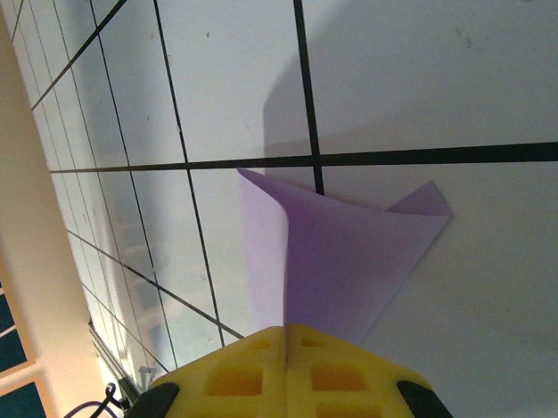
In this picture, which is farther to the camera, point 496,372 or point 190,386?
point 496,372

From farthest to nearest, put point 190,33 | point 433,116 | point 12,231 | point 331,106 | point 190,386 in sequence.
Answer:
point 12,231
point 190,33
point 331,106
point 433,116
point 190,386

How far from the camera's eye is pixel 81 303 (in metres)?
0.687

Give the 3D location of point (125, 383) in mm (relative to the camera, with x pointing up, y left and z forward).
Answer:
(-266, 234, 526)

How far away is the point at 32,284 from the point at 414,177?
73.7 cm

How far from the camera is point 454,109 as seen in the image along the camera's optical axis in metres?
0.086

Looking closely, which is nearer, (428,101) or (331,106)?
(428,101)

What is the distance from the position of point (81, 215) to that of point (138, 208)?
0.244 meters

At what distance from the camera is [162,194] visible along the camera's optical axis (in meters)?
0.238

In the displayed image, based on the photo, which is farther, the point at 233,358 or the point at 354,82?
the point at 354,82

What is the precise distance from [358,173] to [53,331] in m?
0.756

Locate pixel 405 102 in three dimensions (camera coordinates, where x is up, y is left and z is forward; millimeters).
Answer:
(29, -34, 94)

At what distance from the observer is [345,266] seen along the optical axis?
0.121m

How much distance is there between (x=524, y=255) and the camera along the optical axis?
8.2 cm

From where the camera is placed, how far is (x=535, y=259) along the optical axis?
0.080 m

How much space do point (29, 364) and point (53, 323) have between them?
0.082 metres

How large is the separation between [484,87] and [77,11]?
0.309m

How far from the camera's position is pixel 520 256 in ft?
0.271

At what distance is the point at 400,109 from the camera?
9.6 cm

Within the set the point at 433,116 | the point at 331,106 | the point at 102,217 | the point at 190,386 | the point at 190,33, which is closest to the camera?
the point at 190,386

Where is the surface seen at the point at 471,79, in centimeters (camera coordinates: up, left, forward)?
(3.0, -4.4, 8.1)

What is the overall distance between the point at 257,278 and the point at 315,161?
0.072 metres

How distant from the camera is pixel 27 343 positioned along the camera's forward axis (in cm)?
63.4
